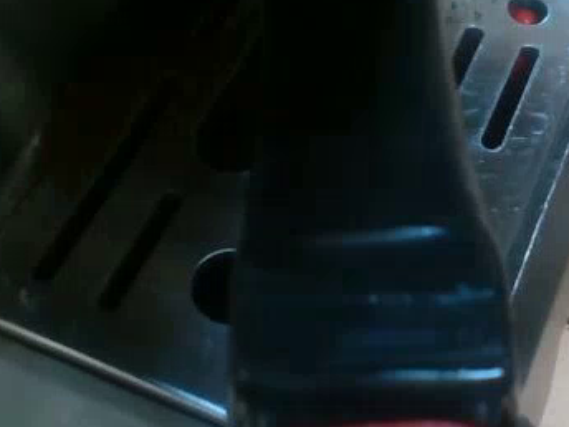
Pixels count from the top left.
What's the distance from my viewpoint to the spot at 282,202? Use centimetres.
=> approx. 9.5 centimetres
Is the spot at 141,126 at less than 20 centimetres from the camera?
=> no
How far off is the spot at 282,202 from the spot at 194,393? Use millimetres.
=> approx. 122 millimetres
